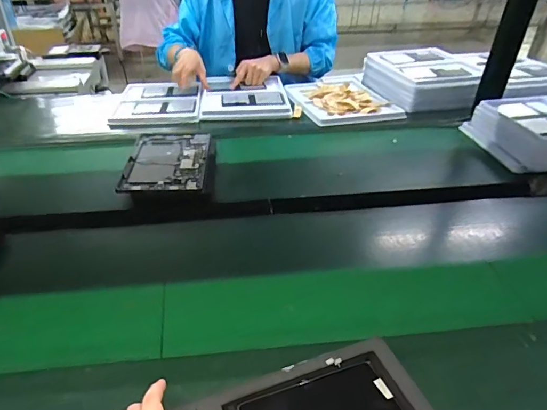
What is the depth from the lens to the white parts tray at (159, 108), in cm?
123.1
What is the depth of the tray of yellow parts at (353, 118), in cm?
122.6
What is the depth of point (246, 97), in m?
1.212
